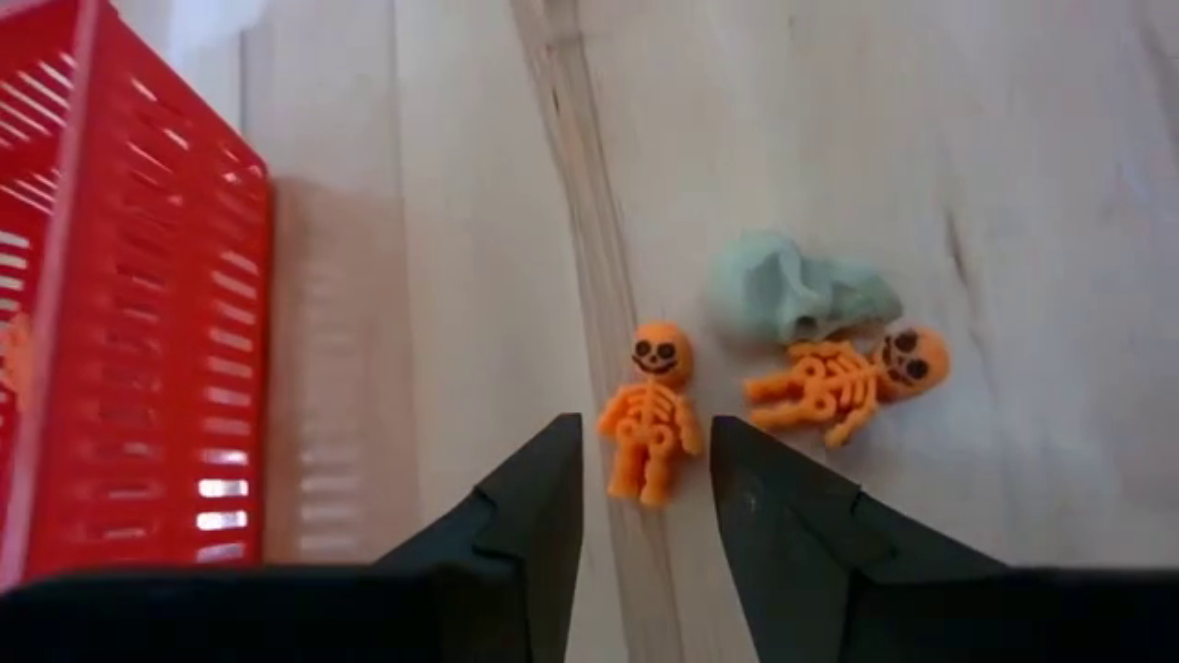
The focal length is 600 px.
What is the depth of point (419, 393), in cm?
14.1
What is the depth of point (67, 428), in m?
0.10
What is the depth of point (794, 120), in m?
0.13
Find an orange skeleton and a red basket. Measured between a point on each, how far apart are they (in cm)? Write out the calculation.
Orange skeleton: at (649, 417), depth ≈ 11.3 cm
Red basket: at (133, 177), depth ≈ 12.1 cm
Gap in the image plane ≈ 11.5 cm
Depth gap = 12.1 − 11.3 = 0.8 cm
Total distance = √(gap in the image plane² + depth gap²) = √(11.5² + 0.8²) = 11.5 cm
